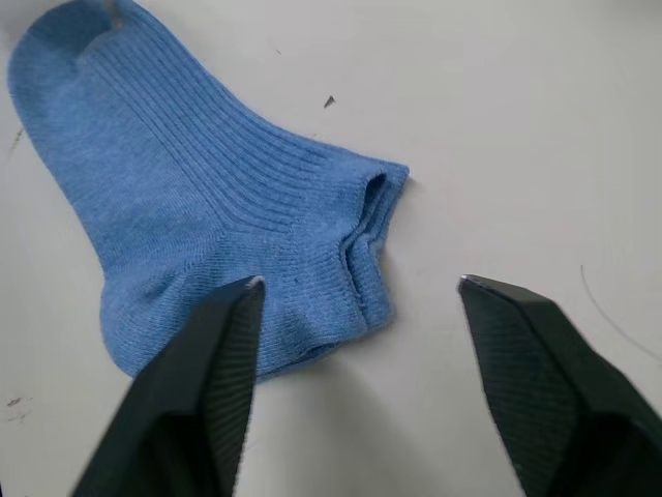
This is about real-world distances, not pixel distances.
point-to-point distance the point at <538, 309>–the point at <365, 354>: 5 cm
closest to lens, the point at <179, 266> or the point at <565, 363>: the point at <565, 363>
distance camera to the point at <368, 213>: 13 cm
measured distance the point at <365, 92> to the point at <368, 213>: 6 cm
